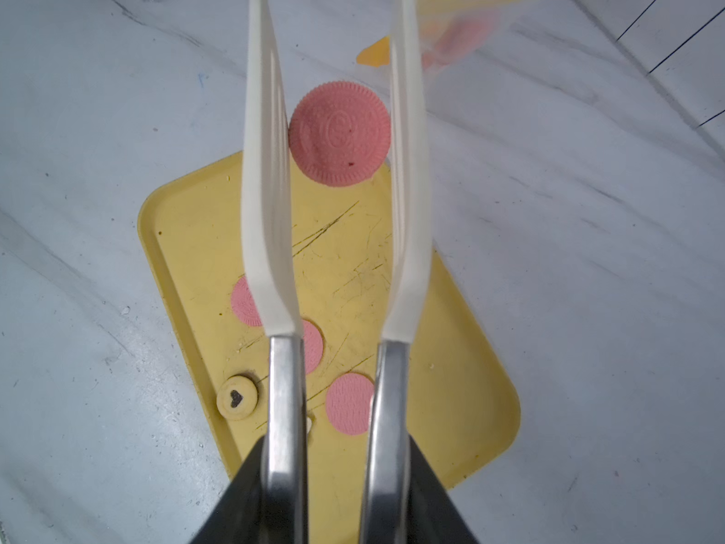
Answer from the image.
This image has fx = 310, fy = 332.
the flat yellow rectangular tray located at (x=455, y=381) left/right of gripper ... right
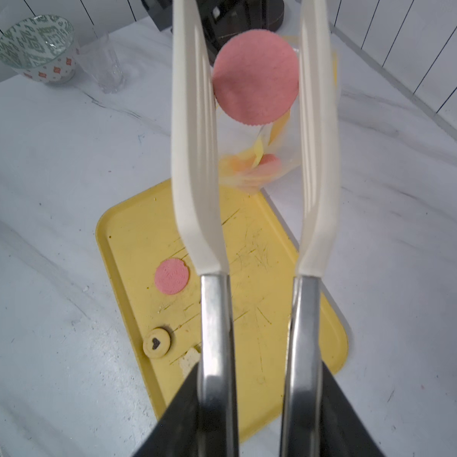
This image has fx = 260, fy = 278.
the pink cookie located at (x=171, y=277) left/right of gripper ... left
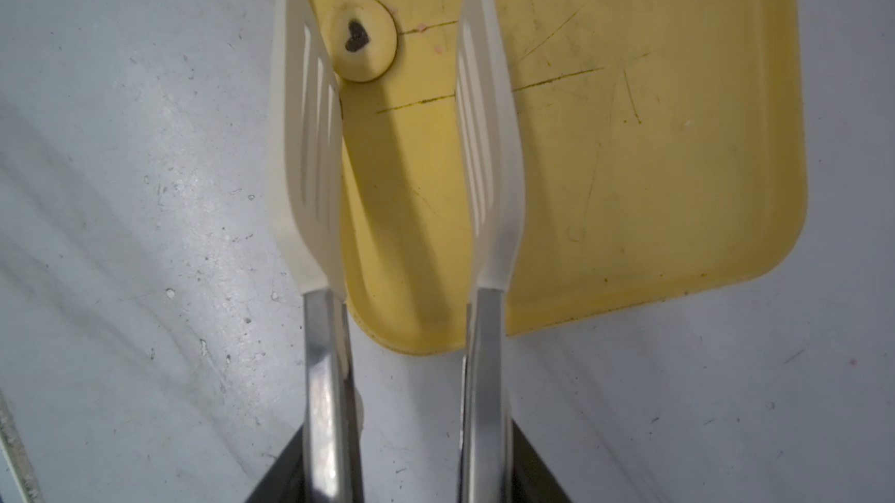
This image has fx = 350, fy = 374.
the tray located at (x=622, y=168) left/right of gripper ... right
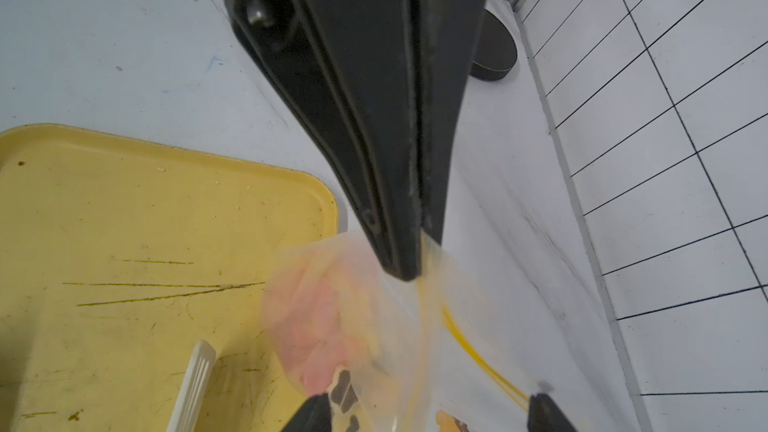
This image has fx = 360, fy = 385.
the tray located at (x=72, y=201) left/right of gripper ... left
